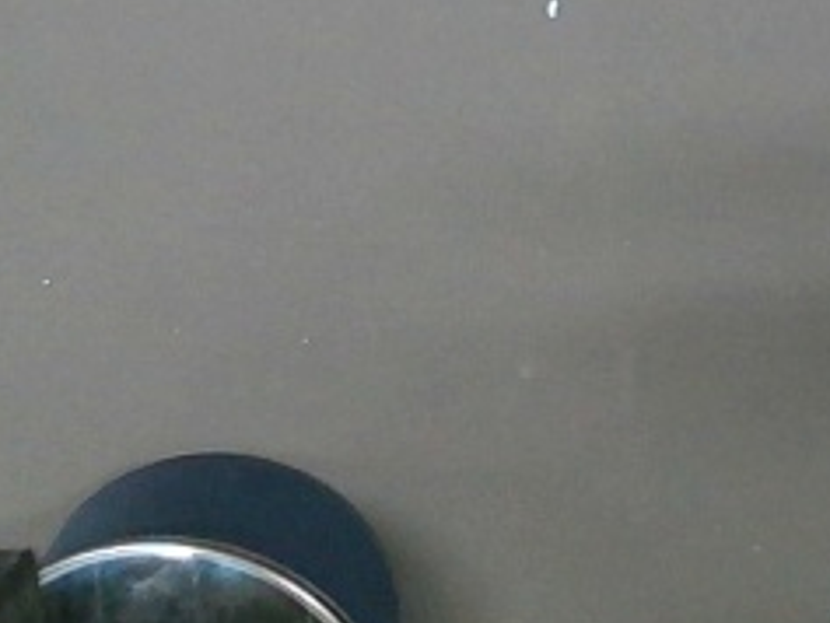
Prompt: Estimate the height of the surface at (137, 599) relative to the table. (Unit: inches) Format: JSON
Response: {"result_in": 3.1}

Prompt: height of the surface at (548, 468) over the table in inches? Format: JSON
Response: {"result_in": 0.0}

